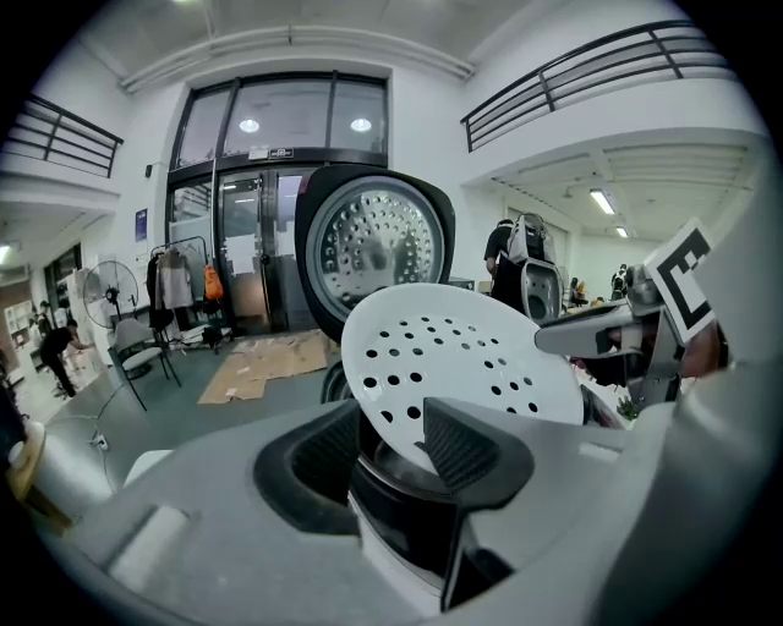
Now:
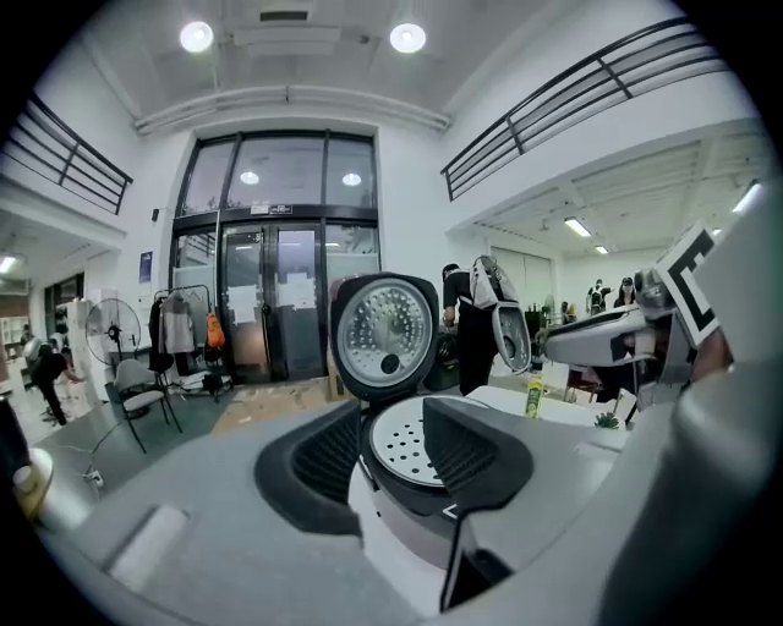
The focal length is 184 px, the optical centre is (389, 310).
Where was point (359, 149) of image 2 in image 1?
[370, 92]
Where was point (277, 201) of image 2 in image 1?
[277, 145]
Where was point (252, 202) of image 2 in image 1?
[250, 147]
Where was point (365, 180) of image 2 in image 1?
[375, 125]
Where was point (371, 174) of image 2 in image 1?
[382, 119]
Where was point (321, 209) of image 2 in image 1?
[324, 153]
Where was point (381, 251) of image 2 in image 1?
hidden
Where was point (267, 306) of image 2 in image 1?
[266, 256]
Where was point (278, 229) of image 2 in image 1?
[277, 174]
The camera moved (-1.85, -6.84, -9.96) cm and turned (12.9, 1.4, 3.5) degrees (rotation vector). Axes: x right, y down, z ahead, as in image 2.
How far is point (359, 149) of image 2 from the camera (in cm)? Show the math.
Same point in image 1: (370, 92)
Lens distortion: too large to triangulate
Depth ≈ 282.4 cm
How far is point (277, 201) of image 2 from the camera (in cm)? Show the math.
Same point in image 1: (277, 145)
Lens distortion: too large to triangulate
Depth ≈ 238.4 cm
